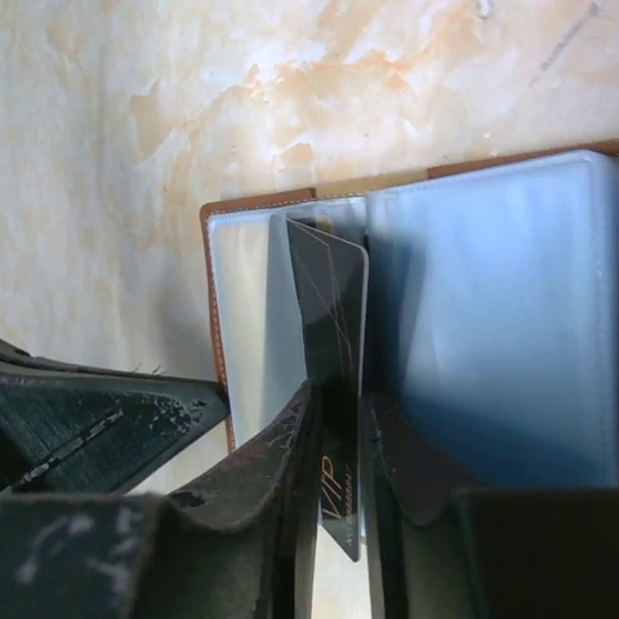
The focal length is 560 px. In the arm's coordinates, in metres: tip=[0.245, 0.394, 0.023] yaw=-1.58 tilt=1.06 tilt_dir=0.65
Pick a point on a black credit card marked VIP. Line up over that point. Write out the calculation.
Black credit card marked VIP: pixel (329, 297)
Where the gripper would land: (372, 384)
Offset right in the image ≈ 0.004 m
Offset up in the image ≈ 0.026 m
Image right, in the arm's axes = (cos(yaw), sin(yaw)) = (cos(-1.58), sin(-1.58)) = (-0.009, -1.000)
Image up, in the arm's axes = (-sin(yaw), cos(yaw)) = (1.000, -0.009)
Move = offset right · image right + offset up · image up = 0.004 · (-0.009, -1.000) + 0.026 · (1.000, -0.009) = (0.026, -0.004) m
Goal = tip + move = (0.245, 0.394) + (0.026, -0.004) = (0.271, 0.390) m
Length of the move = √(0.026² + (-0.004)²) = 0.026 m
Lined up before moving (within 0.02 m)? 0.026 ≥ 0.02, so no
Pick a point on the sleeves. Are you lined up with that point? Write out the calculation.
Sleeves: pixel (508, 310)
Where the gripper would land: (372, 384)
Offset right in the image ≈ 0.052 m
Offset up in the image ≈ 0.025 m
Image right, in the arm's axes = (cos(yaw), sin(yaw)) = (cos(-1.58), sin(-1.58)) = (-0.009, -1.000)
Image up, in the arm's axes = (-sin(yaw), cos(yaw)) = (1.000, -0.009)
Move = offset right · image right + offset up · image up = 0.052 · (-0.009, -1.000) + 0.025 · (1.000, -0.009) = (0.025, -0.052) m
Goal = tip + move = (0.245, 0.394) + (0.025, -0.052) = (0.270, 0.342) m
Length of the move = √(0.025² + (-0.052)²) = 0.058 m
Lined up (within 0.02 m)? 0.058 ≥ 0.02, so no
